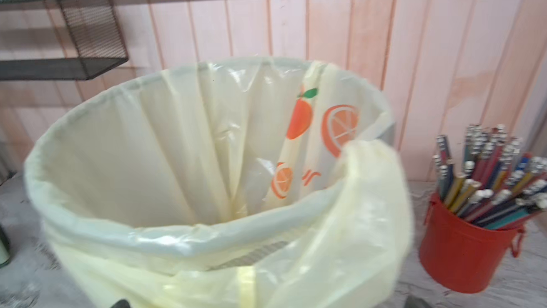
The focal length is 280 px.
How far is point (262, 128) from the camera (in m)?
0.359
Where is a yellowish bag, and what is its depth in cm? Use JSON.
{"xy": [153, 179], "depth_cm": 28.8}
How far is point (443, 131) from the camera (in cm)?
54.4
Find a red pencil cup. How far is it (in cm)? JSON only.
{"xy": [461, 251], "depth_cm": 35.8}
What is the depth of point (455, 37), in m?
0.465
